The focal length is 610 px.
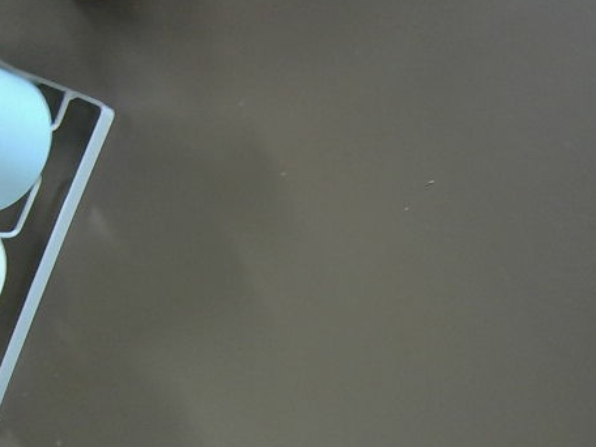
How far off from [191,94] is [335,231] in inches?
4.95

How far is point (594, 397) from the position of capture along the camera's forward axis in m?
0.341

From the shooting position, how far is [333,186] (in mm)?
372

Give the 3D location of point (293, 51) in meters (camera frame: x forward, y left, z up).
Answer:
(0.383, 0.003, 0.107)

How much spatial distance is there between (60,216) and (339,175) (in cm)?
17.6

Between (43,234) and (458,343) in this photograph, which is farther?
(43,234)

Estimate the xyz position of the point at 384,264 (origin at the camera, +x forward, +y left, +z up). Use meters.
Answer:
(0.364, -0.052, -0.025)

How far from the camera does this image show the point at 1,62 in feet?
1.325

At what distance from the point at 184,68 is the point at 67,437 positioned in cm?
24.3

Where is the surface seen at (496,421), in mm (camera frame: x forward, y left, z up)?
(347, -116, -116)

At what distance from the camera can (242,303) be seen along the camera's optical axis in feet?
1.223

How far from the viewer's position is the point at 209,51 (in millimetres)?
390

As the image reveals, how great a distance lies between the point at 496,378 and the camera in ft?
1.146

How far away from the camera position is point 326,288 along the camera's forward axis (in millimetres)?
367

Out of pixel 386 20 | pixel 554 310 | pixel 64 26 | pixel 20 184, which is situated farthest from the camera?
pixel 64 26

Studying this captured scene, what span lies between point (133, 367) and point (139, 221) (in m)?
0.091

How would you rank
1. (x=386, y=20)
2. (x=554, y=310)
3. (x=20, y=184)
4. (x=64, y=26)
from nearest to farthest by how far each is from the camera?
(x=20, y=184) < (x=554, y=310) < (x=386, y=20) < (x=64, y=26)

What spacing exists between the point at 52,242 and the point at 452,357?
0.256 meters

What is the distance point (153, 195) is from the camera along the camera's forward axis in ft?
1.267

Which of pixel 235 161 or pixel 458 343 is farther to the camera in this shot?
pixel 235 161

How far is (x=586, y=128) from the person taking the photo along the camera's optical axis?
0.356 m

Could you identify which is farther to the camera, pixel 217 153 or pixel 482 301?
pixel 217 153

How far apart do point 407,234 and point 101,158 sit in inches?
7.81
